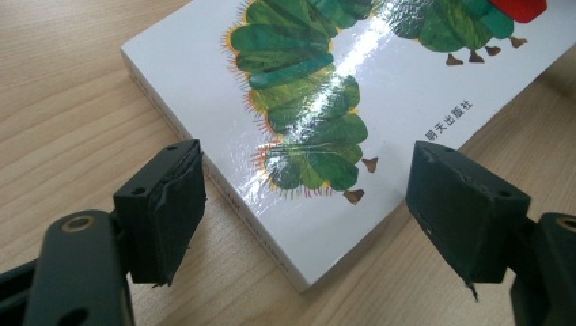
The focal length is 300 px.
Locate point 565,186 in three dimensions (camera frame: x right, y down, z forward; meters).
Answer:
(0.152, 0.013, 0.160)

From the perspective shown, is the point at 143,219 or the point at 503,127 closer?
the point at 143,219

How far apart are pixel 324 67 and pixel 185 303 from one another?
106mm

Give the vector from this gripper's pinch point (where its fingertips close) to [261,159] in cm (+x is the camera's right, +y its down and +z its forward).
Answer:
(-1.5, 0.3, 0.5)

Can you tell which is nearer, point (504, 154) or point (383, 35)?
point (383, 35)

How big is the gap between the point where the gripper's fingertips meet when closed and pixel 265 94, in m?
0.032

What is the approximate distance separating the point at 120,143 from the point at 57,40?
0.239 ft

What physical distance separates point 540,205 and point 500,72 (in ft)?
0.238

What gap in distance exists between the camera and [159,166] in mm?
76

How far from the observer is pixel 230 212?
0.383 ft

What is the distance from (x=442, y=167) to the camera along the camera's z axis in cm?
7.5

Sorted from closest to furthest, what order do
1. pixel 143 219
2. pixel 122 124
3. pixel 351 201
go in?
pixel 143 219, pixel 351 201, pixel 122 124

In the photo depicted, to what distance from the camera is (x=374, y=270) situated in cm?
11.6

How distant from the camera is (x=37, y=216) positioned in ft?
0.336

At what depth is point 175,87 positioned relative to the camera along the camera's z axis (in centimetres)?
12.3

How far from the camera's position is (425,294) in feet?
0.377

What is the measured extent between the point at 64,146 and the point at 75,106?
0.82 inches

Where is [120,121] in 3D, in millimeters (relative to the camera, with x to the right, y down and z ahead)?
(-73, -18, 128)

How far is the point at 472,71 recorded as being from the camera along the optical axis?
0.126 m

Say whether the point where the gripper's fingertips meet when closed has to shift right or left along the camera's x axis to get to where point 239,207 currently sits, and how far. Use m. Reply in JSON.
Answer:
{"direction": "left", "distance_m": 0.023}

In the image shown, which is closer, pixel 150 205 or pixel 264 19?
pixel 150 205

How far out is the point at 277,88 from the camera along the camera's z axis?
12.4cm

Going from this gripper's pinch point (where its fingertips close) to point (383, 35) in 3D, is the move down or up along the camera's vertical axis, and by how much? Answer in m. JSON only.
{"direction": "up", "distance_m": 0.050}

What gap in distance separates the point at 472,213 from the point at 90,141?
0.136 meters

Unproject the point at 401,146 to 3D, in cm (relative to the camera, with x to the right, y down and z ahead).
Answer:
(4.1, -0.6, 10.7)

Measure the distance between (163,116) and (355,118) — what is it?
0.083 meters

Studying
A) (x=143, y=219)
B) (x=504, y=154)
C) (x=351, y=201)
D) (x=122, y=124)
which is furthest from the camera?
(x=504, y=154)
